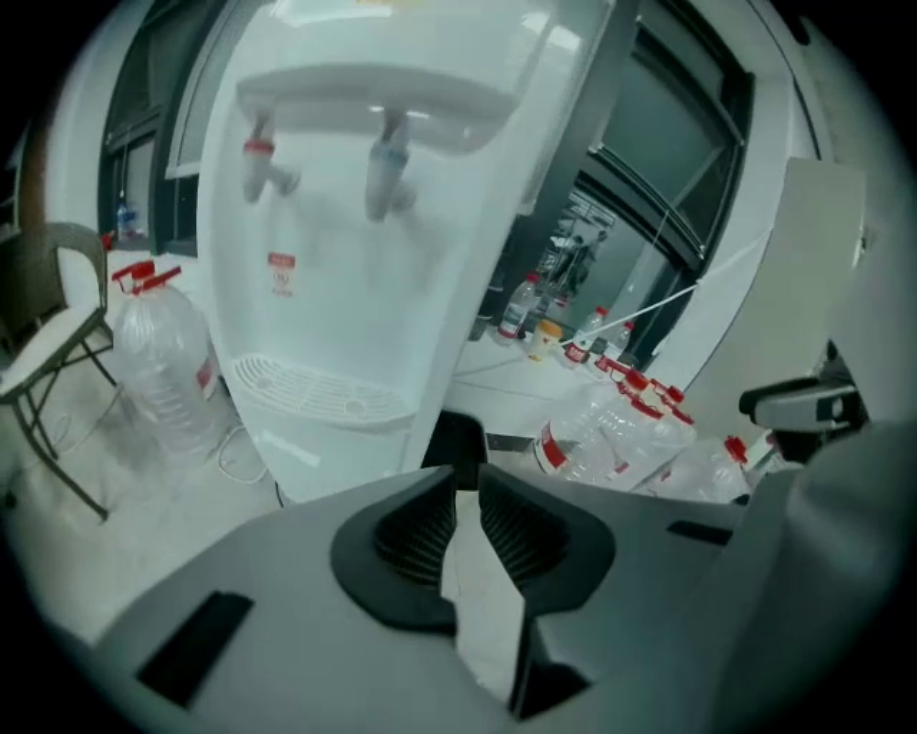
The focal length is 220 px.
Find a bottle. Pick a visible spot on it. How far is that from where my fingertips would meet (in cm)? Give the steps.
Where the fingertips would meet: pixel (477, 462), depth ≈ 11.0 cm
Bottle: pixel (523, 298), depth ≈ 58.5 cm
Ahead = object depth - fingertip depth = 58.5 - 11.0 = 47.5 cm
Right of the fingertips ≈ 16.5 cm
Down from the fingertips ≈ -23.4 cm
Distance = √(ahead² + right² + down²) = √(47.5² + 16.5² + (-23.4)²) = 55.5 cm
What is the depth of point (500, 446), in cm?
73.2
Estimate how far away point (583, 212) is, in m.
0.721
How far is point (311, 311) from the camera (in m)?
0.195
